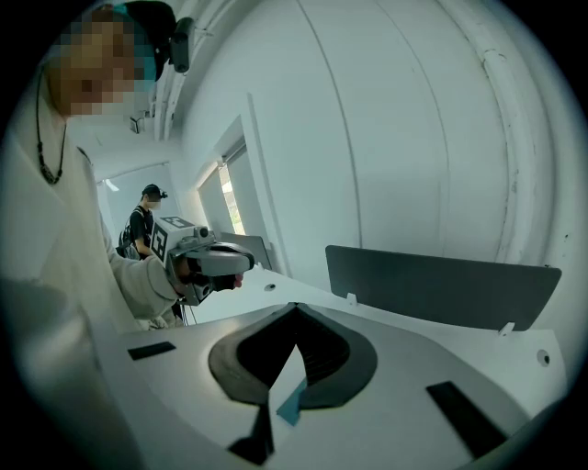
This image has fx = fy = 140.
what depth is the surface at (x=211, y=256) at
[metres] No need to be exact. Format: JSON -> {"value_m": 0.18}
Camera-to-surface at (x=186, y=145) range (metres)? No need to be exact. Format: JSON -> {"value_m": 1.71}
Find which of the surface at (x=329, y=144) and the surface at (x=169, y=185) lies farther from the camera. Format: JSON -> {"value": "surface at (x=169, y=185)"}
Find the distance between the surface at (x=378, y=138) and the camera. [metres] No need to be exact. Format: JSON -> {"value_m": 0.36}
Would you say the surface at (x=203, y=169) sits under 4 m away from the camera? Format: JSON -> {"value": true}
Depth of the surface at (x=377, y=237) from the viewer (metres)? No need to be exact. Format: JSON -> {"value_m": 0.48}
